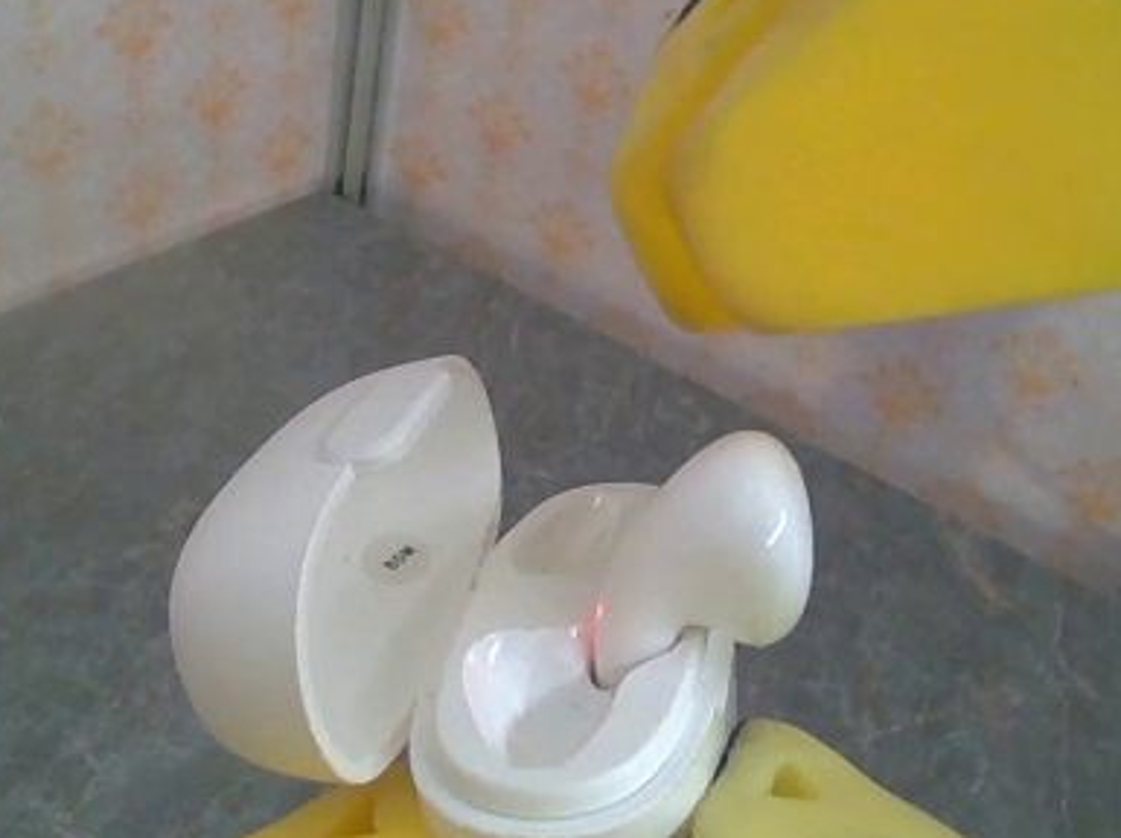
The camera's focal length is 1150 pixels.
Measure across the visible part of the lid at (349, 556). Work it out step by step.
Physical span ~ 2.1 cm
Opposite edges: (218, 498), (462, 607)
Span in the image = sqrt((462 - 218)**2 + (607 - 498)**2) = 267 px
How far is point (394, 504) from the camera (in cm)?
8.5
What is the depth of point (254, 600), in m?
0.07
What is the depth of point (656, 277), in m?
0.09
